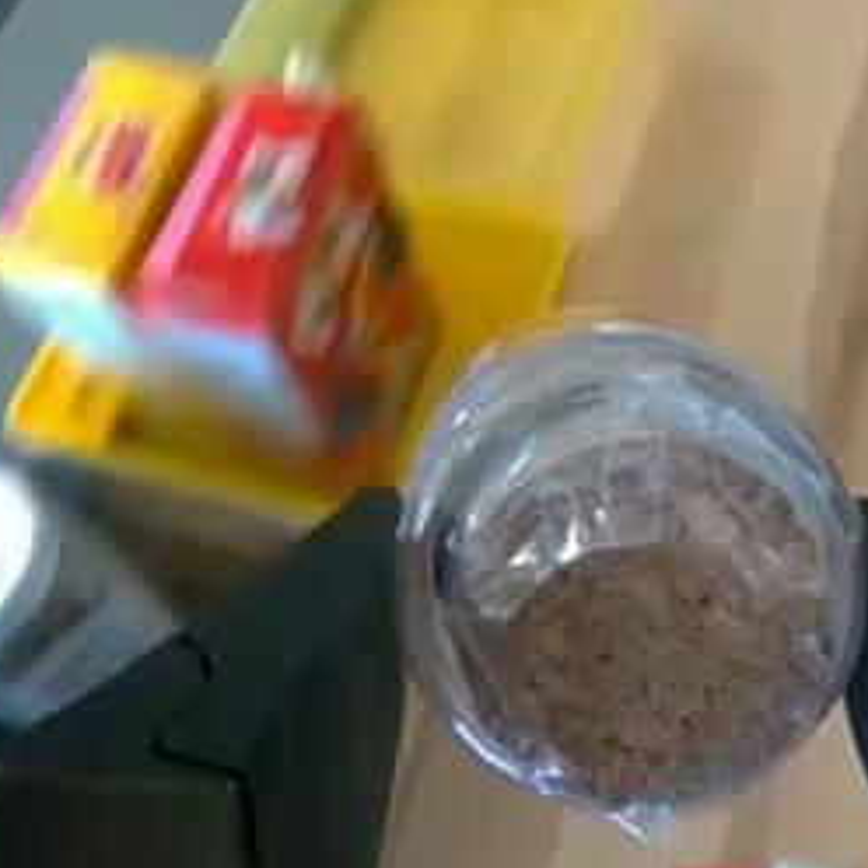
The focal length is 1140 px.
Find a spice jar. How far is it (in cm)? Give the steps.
Location: (621, 572)
Opposite edges: (431, 427), (815, 725)
Span in pixels = √((815 - 431)² + (725 - 427)²) = 486 px
Actual span ≈ 3.9 cm
Distance = focal length · actual span / span in pixels = 1140 · 3.9 / 486 = 9.1 cm
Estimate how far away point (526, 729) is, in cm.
8.6
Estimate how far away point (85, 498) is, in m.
0.327
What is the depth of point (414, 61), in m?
0.474
